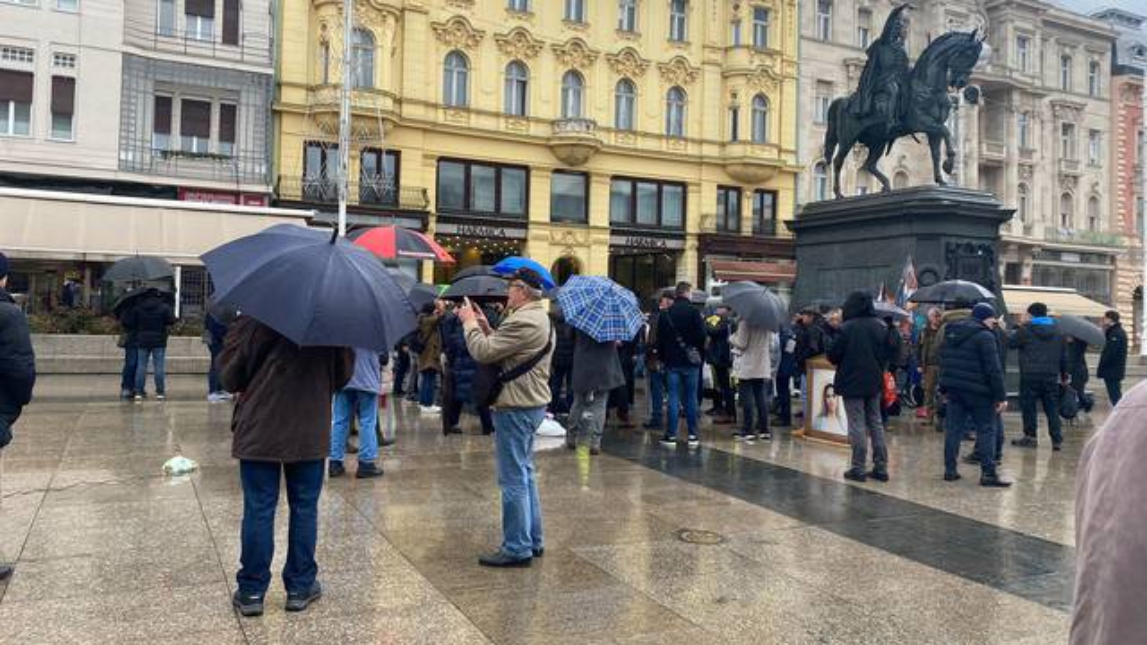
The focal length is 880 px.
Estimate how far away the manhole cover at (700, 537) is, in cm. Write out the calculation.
Edge pixels: (676, 534), (725, 539)
Physical size ~ 34.2 cm
Size in pixels = sqrt((725 - 676)**2 + (539 - 534)**2) = 49 px
Distance = focal length * physical size / size in pixels = 880 * 34.2 / 49 = 614.2 cm
